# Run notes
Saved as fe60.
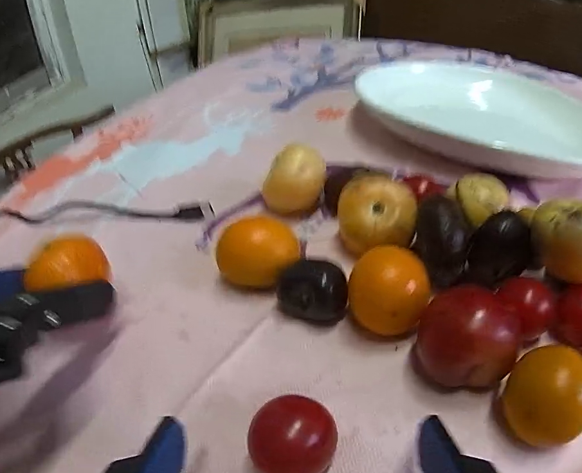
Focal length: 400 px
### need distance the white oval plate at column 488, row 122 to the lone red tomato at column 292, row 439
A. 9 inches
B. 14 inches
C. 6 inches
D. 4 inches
B

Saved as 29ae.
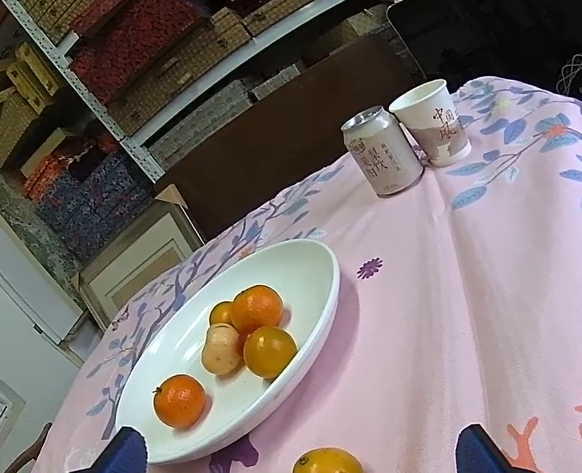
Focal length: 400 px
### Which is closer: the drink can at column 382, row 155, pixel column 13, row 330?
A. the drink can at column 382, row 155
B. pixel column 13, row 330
A

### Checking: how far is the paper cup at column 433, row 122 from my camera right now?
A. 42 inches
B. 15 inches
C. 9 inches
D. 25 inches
B

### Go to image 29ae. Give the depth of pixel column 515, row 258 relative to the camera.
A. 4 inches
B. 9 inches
B

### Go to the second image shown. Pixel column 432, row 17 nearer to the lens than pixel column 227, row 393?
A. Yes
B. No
B

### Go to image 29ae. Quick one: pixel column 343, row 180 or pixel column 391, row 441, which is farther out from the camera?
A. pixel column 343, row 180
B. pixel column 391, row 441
A

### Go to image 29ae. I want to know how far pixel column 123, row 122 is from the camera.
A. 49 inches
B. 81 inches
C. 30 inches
A

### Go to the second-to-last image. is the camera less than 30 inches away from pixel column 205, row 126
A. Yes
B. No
A

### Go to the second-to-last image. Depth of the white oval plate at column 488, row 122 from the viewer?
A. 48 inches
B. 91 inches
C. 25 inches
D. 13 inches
D

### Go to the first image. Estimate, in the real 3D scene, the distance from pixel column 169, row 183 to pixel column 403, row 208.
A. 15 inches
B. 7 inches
B

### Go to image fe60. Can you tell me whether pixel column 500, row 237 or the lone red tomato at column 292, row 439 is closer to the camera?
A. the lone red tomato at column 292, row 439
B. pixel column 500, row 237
A

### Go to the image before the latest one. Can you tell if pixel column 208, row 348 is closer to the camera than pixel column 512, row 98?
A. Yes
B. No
A

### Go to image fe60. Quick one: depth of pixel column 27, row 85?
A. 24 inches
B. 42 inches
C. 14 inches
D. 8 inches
B

